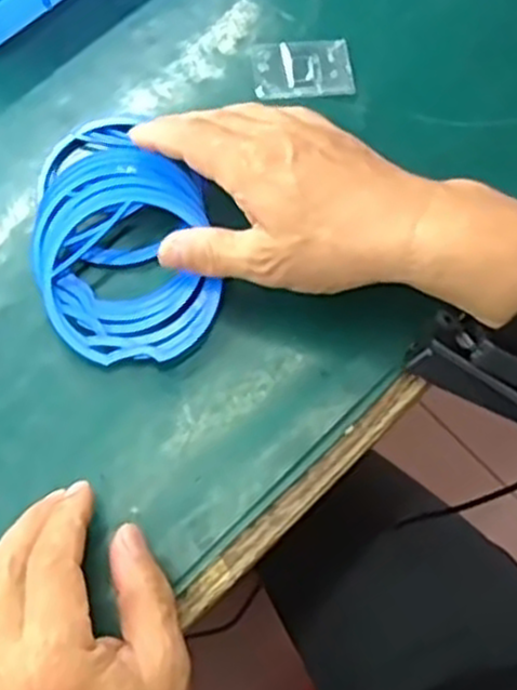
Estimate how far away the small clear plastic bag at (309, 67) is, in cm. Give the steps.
Endpoints: (252, 75), (352, 66)
True size ≈ 6.1 cm
Apparent size = sqrt((352 - 252)^2 + (75 - 66)^2) = 100 px
Focal length ≈ 820 px
Depth = focal length * true size / apparent size = 820 * 6.1 / 100 = 50.0 cm
